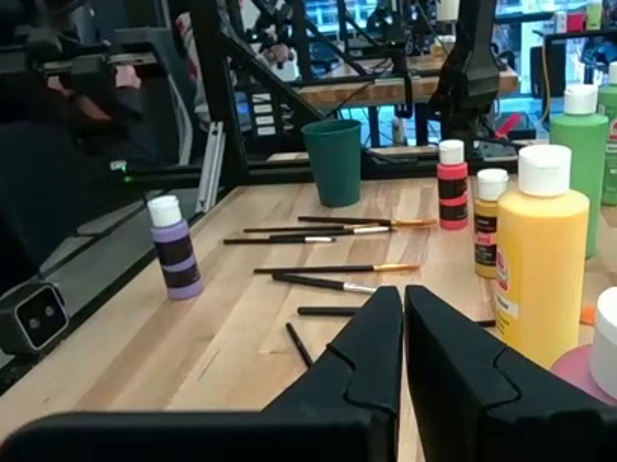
Q: Horizontal alignment with the purple bottle seen at (171, 228) requires moving which way, left or right?
A: left
Q: What lateral offset separates the tall yellow bottle seen at (542, 210) from the gripper's fingertips in inches? Roughly is fine. Use signs: + is right.
A: 3
Q: From the tips of the fingers, how far forward along the approach axis is the purple bottle seen at (171, 228) in inches? Roughly is fine.
A: 13
Q: How far back from the lens is the tall yellow bottle seen at (542, 210) in inches? Roughly is fine.
A: 10
